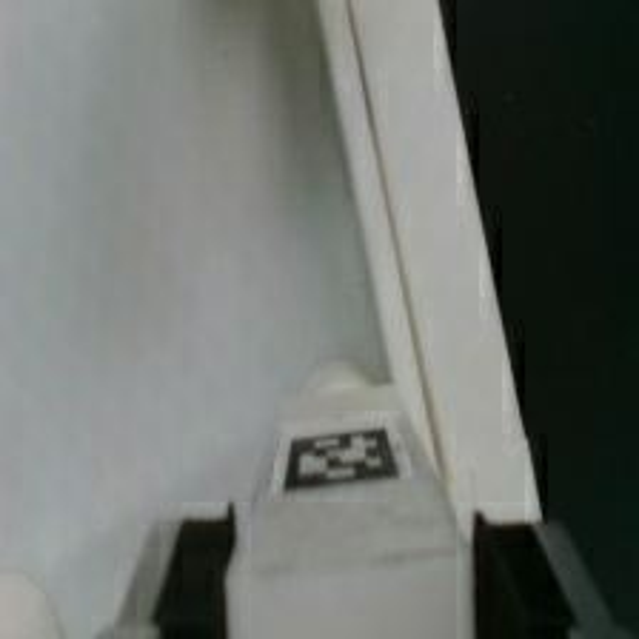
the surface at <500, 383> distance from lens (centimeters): 12
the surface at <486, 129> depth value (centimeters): 14
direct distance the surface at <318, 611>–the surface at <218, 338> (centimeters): 10
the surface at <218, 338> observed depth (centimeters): 14
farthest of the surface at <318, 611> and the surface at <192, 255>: surface at <192, 255>
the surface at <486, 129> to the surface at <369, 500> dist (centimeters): 10
